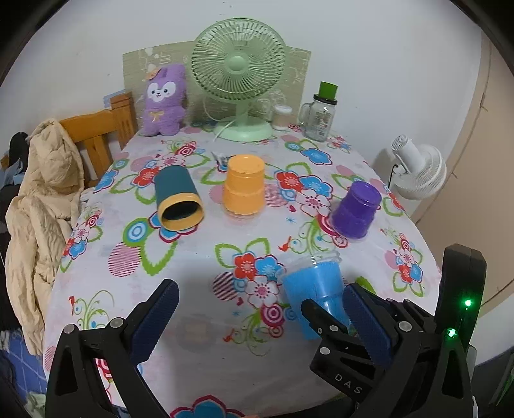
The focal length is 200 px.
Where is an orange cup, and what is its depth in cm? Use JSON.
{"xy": [243, 190], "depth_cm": 27.5}
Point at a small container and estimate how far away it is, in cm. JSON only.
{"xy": [316, 115], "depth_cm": 49.9}
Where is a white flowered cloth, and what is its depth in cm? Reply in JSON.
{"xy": [233, 351], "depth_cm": 18.1}
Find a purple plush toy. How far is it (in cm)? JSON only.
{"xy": [163, 115], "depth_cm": 44.7}
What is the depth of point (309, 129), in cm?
53.9
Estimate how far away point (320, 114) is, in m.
0.494
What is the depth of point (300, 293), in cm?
18.7
